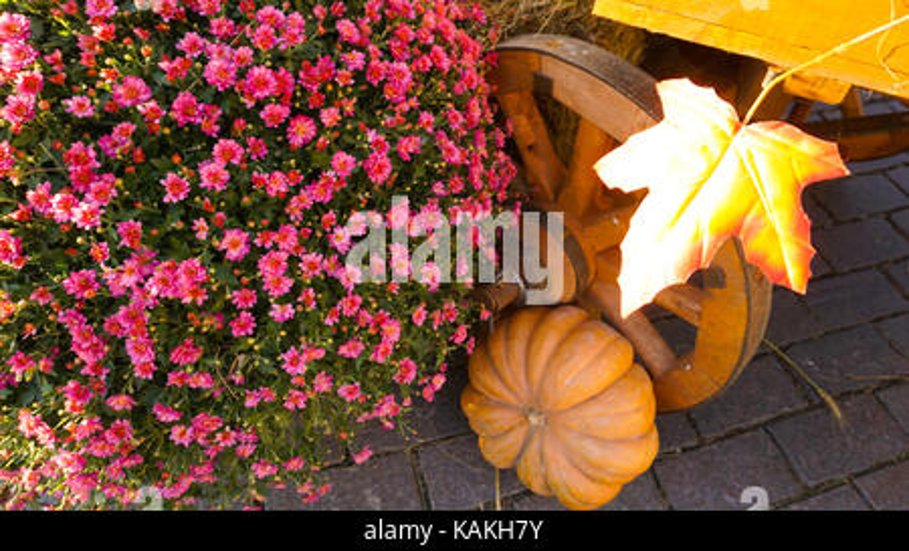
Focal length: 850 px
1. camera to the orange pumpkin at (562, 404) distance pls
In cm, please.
107.0 centimetres.
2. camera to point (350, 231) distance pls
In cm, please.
85.5 centimetres.
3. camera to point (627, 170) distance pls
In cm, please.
79.1 centimetres.
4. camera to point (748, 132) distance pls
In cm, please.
74.7 centimetres.
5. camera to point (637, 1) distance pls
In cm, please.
82.4 centimetres.
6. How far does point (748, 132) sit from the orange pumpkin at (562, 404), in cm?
45.1 centimetres.
